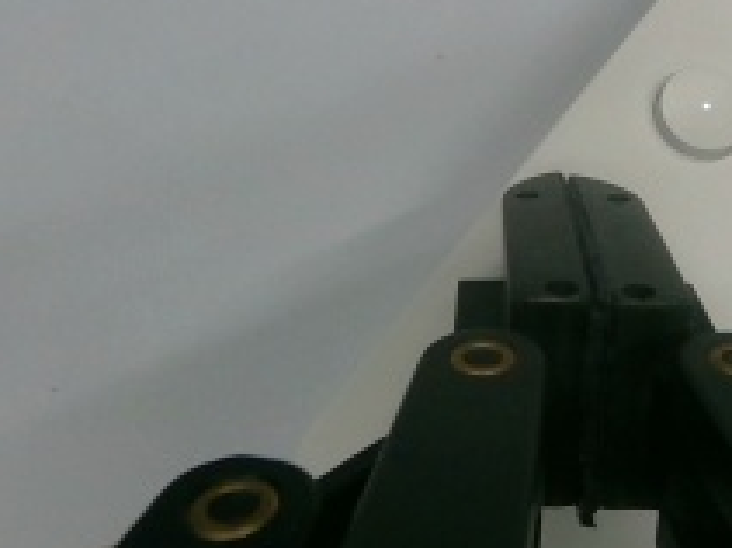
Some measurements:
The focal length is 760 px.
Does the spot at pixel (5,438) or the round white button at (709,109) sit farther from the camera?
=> The spot at pixel (5,438).
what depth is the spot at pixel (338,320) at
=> 14.3 cm.
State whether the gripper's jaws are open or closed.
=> Closed together
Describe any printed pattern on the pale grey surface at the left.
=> It has no printed pattern, only soft shadows and a couple of tiny dark specks.
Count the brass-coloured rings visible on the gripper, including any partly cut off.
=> There are three brass-coloured rings, one of them partly cut off.
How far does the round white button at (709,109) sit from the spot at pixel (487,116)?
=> 4.7 cm.
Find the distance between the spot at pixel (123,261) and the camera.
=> 15.0 cm.
